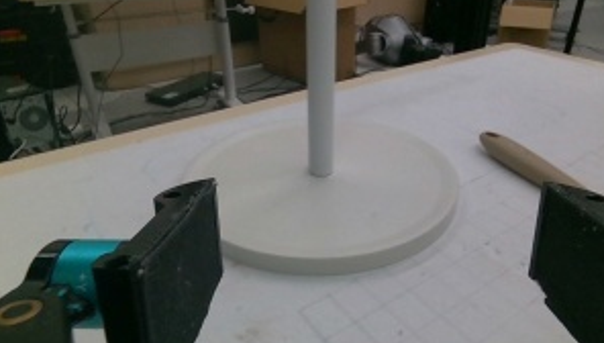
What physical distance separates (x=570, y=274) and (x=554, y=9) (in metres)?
2.830

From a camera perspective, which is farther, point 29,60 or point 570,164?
point 29,60

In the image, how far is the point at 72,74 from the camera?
243.7 cm

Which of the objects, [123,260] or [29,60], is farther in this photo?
[29,60]

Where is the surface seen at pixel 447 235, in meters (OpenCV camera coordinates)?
(0.097, 0.043, 0.285)

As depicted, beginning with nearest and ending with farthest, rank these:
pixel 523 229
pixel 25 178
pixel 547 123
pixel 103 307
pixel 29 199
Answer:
pixel 103 307, pixel 523 229, pixel 29 199, pixel 25 178, pixel 547 123

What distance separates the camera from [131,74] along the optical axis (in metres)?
2.444

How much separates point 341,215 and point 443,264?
71 mm

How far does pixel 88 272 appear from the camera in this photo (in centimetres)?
7.7

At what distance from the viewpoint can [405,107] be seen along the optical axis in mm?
479

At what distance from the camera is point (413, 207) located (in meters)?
0.295

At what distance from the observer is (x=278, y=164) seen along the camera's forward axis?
0.353m

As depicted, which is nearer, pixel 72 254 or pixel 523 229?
pixel 72 254

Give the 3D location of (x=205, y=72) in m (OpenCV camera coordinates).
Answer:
(-0.515, -0.530, 2.425)

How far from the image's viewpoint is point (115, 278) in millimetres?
67

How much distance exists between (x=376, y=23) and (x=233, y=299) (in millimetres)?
2529

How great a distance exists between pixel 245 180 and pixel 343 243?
10.2cm

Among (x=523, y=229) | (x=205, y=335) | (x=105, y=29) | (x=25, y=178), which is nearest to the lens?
(x=205, y=335)

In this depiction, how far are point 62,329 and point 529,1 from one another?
305.3 centimetres

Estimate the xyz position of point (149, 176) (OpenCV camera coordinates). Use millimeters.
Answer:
(-124, 5, 370)

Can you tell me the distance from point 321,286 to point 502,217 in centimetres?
14.4

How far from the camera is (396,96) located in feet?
1.669

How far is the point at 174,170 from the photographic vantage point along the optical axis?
0.378 meters
